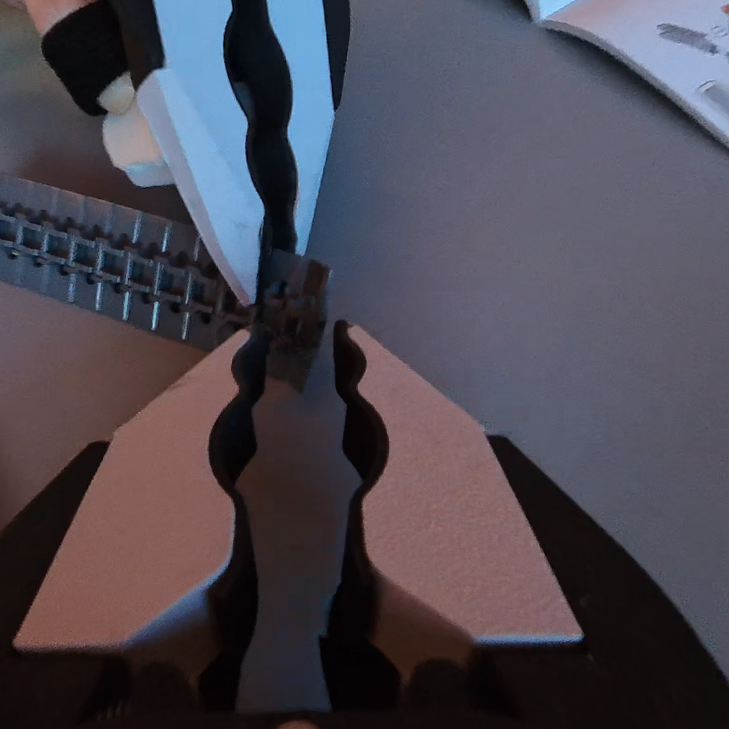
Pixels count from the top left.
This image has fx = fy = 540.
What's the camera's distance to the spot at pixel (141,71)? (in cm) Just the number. 13.5
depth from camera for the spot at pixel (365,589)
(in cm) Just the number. 7.1
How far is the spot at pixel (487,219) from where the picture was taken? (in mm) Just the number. 194
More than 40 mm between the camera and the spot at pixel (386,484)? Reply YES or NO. YES
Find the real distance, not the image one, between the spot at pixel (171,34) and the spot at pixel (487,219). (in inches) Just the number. 4.4
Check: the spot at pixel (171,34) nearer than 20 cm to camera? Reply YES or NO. YES
